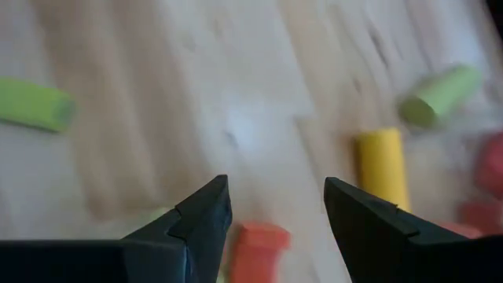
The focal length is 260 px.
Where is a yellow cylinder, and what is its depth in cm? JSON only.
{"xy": [381, 176], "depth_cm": 18.4}
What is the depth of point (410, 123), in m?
0.22
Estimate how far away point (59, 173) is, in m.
0.16
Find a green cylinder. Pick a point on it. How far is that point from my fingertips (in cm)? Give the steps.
Where the fingertips would meet: at (280, 186), depth ~ 10.9 cm
Green cylinder: at (440, 93), depth ~ 20.4 cm
Ahead = object depth - fingertip depth = 20.4 - 10.9 = 9.5 cm
Right of the fingertips ~ 13.9 cm
Down from the fingertips ~ -5.9 cm
Distance = sqrt(ahead**2 + right**2 + down**2) = sqrt(9.5**2 + 13.9**2 + (-5.9)**2) = 17.8 cm
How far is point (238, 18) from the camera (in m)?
0.20
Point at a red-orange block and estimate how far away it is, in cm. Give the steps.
Location: (255, 244)
Opposite edges: (231, 251), (279, 255)
Size in the image = sqrt((279 - 231)**2 + (255 - 251)**2) = 48 px
Real size ~ 3.2 cm
Distance = focal length * real size / size in the image = 260 * 3.2 / 48 = 17.3 cm
